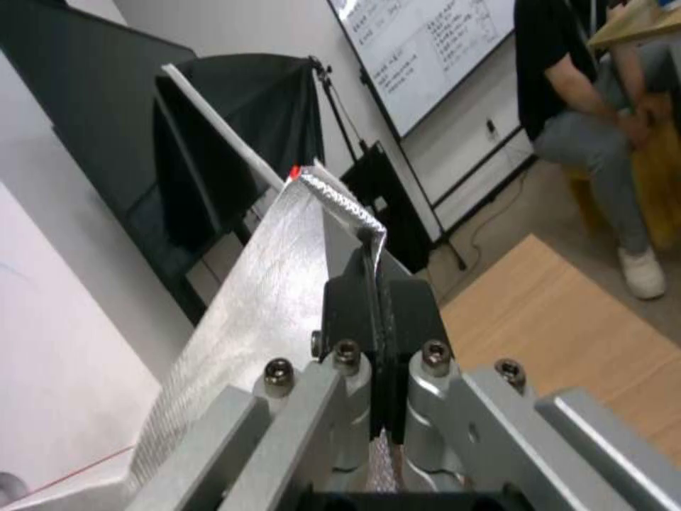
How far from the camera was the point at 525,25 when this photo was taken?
1339 millimetres

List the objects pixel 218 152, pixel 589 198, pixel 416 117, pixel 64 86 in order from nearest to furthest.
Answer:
pixel 64 86
pixel 218 152
pixel 589 198
pixel 416 117

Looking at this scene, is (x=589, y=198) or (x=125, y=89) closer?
(x=125, y=89)

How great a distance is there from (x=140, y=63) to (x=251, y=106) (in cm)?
34.1

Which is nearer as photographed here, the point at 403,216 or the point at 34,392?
the point at 34,392

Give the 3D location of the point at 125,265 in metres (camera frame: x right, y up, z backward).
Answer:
(-0.568, -0.014, -0.886)

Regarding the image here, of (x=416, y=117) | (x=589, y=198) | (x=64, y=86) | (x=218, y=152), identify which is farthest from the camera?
(x=416, y=117)

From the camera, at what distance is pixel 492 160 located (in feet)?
8.741

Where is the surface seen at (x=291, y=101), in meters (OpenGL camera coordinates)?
(-0.195, 0.440, -1.280)

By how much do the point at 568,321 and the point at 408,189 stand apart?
2254 mm

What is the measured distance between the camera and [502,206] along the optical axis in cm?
255.4

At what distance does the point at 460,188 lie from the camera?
2.715m

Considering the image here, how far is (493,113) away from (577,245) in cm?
115.4

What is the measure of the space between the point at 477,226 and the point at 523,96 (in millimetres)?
1193

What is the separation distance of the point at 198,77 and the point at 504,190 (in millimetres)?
2360

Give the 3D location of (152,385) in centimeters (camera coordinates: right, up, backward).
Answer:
(-45.8, -22.9, -81.6)

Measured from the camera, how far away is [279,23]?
234.2 centimetres

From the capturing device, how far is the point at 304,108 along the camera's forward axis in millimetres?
1301

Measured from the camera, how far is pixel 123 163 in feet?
2.779

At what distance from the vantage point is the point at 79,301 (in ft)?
2.512

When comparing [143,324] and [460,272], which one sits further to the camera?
[460,272]

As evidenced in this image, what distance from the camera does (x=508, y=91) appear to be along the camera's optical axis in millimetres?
2550

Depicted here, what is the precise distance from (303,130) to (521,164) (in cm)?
207.7
